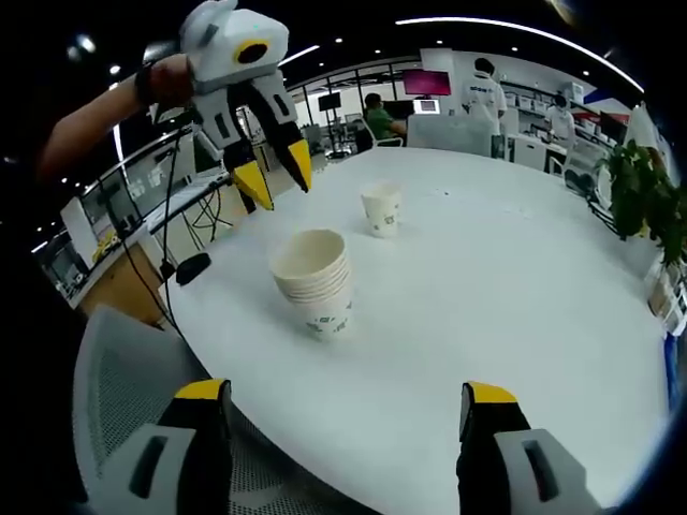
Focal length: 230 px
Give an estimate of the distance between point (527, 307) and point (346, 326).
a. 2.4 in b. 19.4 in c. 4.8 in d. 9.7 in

d. 9.7 in

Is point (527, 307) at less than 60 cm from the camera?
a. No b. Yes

b. Yes

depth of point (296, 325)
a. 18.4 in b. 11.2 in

b. 11.2 in

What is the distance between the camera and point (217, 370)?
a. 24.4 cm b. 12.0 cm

a. 24.4 cm

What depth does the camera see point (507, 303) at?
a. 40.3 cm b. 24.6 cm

b. 24.6 cm

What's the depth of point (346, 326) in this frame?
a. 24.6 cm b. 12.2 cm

a. 24.6 cm

